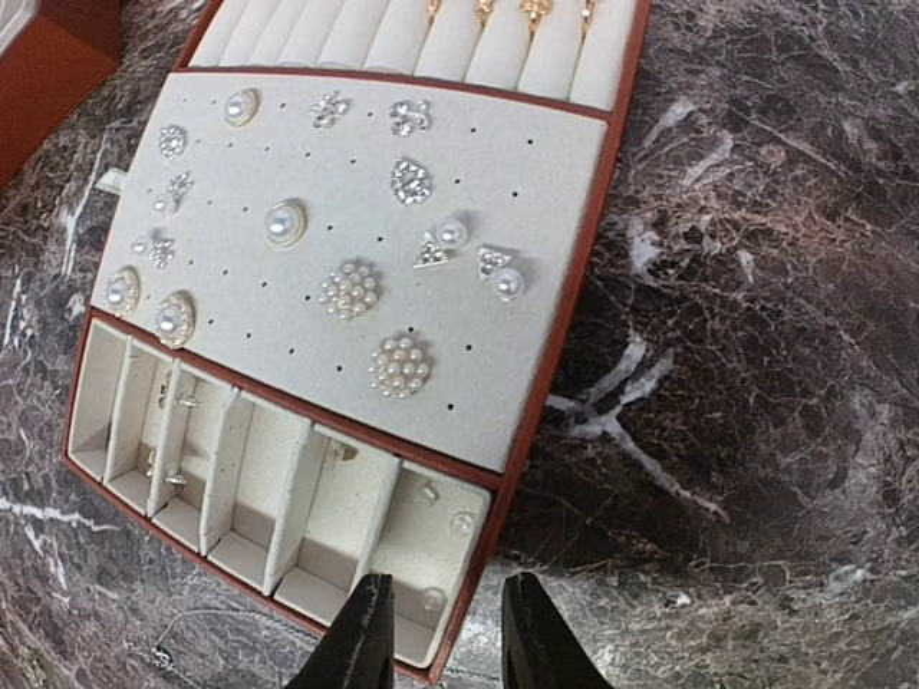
### The cream tray at [244, 434]: left or right of the hand? Return JSON.
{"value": "left"}

### Compute the depth of the cream tray at [244, 434] in camera coordinates. (Unit: centimetres) No need to be exact. Return JSON.
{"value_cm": 14}

